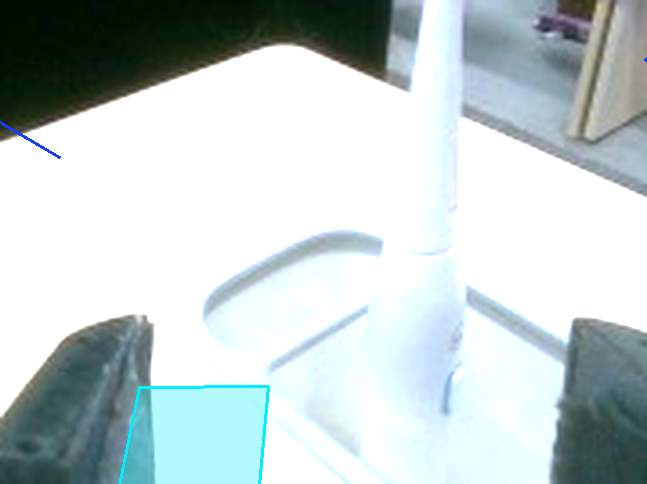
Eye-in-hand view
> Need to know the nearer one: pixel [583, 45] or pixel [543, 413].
pixel [543, 413]
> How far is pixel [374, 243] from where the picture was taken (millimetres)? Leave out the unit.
247
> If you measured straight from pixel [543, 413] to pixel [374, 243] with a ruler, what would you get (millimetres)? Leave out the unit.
72
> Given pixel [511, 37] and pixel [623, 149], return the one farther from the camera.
pixel [511, 37]
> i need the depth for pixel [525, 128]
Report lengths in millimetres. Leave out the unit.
1863
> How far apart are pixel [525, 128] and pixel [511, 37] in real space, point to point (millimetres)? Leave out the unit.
498
